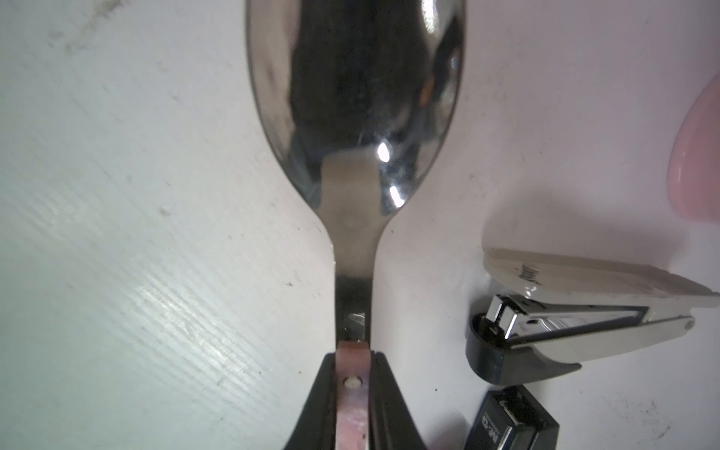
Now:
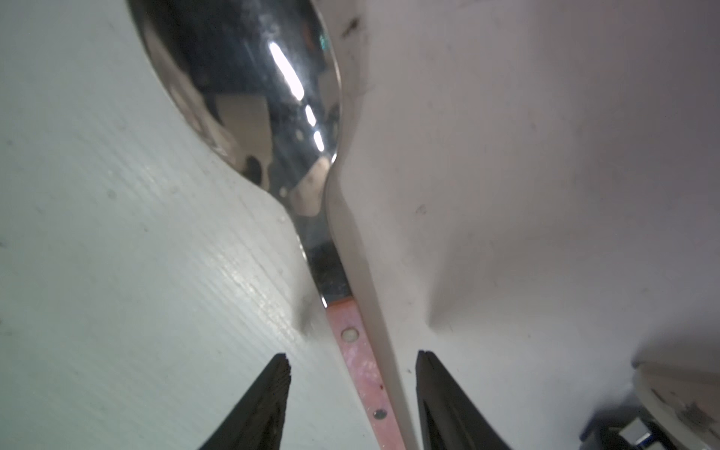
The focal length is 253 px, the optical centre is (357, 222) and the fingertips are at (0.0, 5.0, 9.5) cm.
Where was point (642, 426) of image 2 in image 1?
[498, 300]
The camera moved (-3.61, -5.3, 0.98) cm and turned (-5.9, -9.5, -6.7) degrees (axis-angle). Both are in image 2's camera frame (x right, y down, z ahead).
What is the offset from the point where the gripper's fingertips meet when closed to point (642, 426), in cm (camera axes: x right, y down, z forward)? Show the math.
Same point in image 1: (498, 300)
Lens distortion: small
Corrected for the turn = (498, 300) rotated by (5.9, 9.5, 6.7) degrees = (543, 299)
Shift in y = 299 - 426 = -127 px
Pixels from centre = 299 - 222 = 77 px
Depth = (focal length * move down - pixels from centre * move ahead) / shift = (253 * (-5.3) - 77 * 0.98) / (-127) = (-1340.9 - 75.46) / (-127) = -1416.36 / (-127) = 11.2 cm
Right of the camera ≈ 12.7 cm
Down from the camera ≈ 8.5 cm
From the fingertips = (right, down, depth) - fingertips = (12.7, 8.5, 11.2) - (0.0, 5.0, 9.5) = (12.7, 3.5, 1.7) cm
Between the fingers? no
